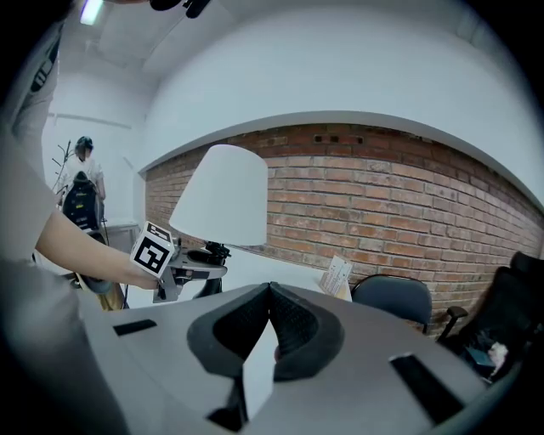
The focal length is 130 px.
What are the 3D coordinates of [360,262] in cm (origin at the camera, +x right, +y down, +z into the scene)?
(40.8, 20.7, 50.9)

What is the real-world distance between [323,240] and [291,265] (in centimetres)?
20.6

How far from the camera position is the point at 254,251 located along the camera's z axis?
73.3 centimetres

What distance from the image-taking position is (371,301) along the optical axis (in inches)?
16.62

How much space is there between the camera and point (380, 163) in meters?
0.441

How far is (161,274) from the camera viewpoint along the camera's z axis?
0.172 m

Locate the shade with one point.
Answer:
(225, 198)

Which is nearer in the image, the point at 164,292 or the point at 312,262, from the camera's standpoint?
the point at 164,292

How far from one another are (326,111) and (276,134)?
29.3 cm

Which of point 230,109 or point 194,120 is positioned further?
point 194,120

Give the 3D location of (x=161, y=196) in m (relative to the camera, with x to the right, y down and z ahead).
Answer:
(-1.282, -0.240, 1.193)

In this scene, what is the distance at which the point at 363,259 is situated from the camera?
0.504 meters

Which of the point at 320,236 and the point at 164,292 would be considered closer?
the point at 164,292

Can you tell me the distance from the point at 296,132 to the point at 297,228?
482 millimetres

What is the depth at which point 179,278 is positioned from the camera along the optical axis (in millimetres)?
208

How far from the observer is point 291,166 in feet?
1.986

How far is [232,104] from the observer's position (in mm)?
541

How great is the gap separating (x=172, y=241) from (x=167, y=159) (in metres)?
1.362
